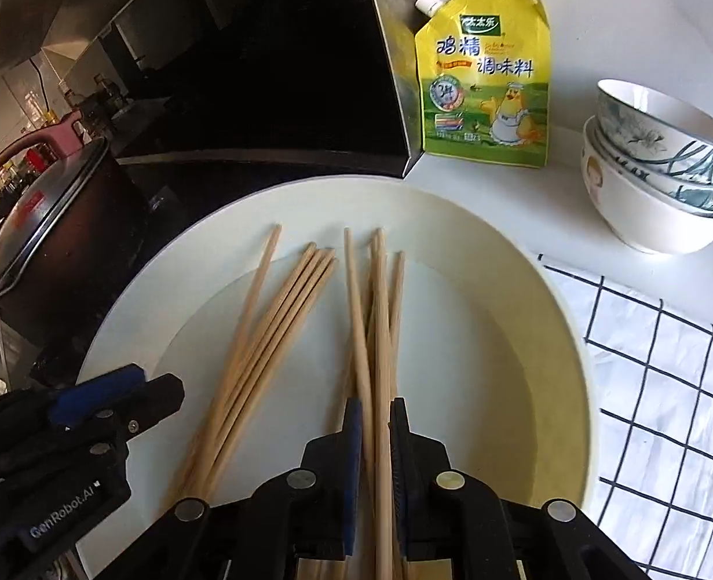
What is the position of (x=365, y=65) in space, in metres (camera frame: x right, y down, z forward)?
(0.005, -0.196, 0.266)

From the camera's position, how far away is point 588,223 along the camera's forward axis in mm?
251

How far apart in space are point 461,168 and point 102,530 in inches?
16.21

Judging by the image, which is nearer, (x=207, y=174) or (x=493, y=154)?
(x=493, y=154)

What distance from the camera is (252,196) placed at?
0.229 metres

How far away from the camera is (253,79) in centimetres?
33.3

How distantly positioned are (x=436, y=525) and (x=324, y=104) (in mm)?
358

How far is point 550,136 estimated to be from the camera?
0.282 metres

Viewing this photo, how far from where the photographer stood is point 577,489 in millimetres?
92

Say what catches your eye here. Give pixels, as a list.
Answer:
- checked cloth (690, 397)

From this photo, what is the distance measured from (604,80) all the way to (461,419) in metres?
0.258

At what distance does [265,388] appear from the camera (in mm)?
206

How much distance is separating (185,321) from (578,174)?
1.236 feet

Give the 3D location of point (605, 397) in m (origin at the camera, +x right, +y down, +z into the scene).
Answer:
(0.149, 0.061, 0.168)

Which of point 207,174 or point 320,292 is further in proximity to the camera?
point 207,174

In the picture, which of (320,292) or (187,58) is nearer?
(320,292)

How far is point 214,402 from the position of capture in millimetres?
202

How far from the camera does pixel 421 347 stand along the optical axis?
19.6 centimetres
